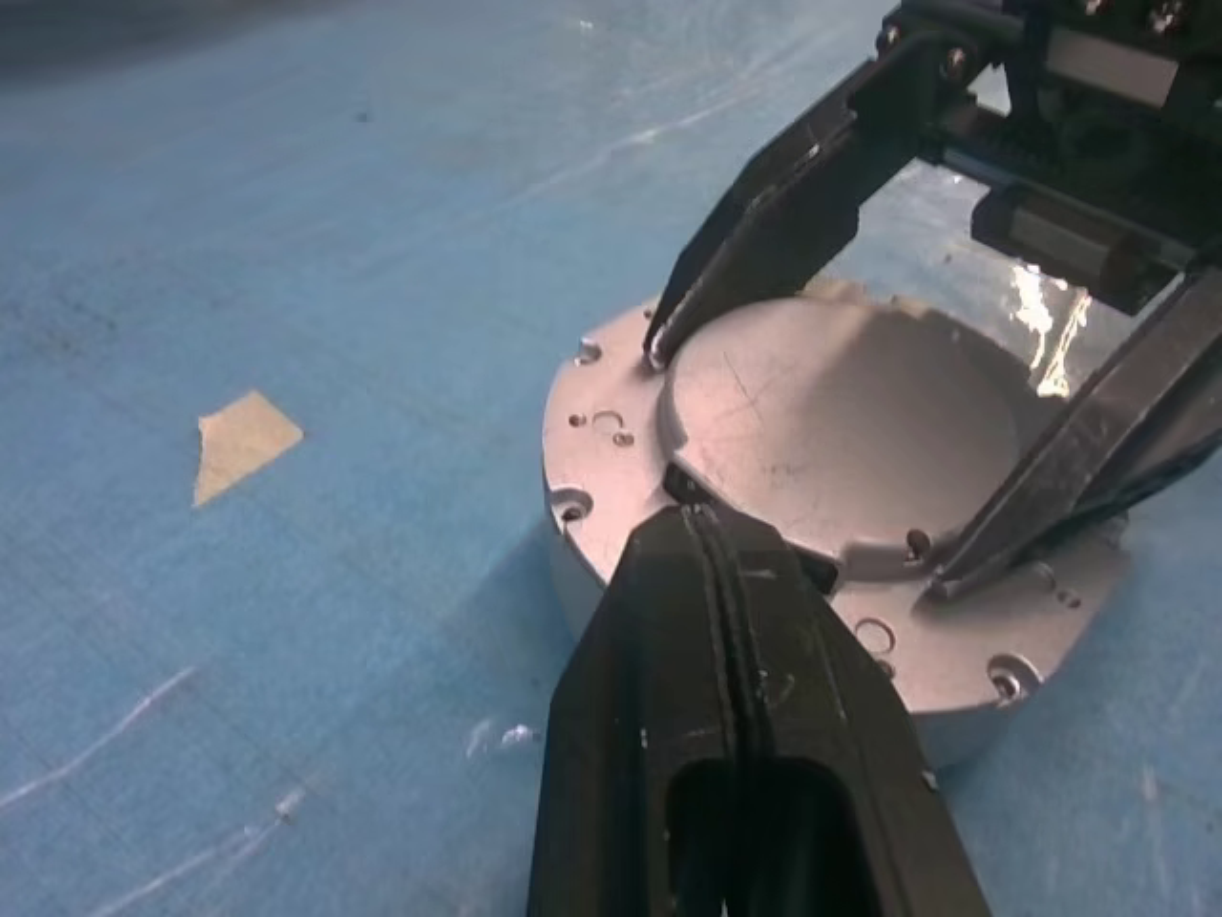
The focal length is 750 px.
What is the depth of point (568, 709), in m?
0.066
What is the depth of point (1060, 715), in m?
0.132
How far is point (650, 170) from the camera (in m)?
0.284
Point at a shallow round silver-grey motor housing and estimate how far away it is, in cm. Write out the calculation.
Position in the image: (854, 421)
Opposite edges: (551, 395), (1105, 599)
Size in the image = sqrt((1105 - 551)^2 + (599 - 395)^2) = 590 px
True size ≈ 8.9 cm
Distance from the camera = focal length * true size / size in the image = 750 * 8.9 / 590 = 11.3 cm
